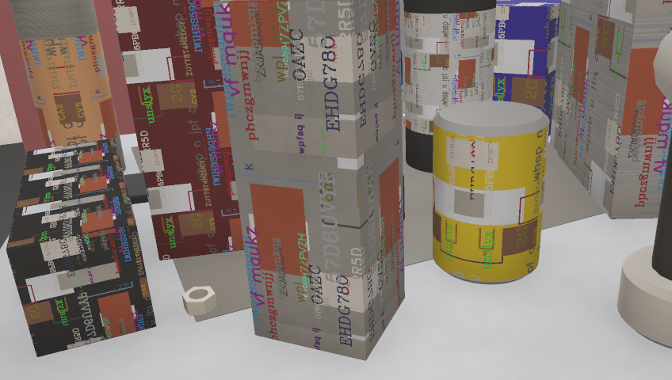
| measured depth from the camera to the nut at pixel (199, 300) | 39 centimeters. |
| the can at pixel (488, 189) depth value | 38 centimeters. |
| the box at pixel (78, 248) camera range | 35 centimeters. |
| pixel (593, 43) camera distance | 52 centimeters. |
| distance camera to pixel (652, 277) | 34 centimeters. |
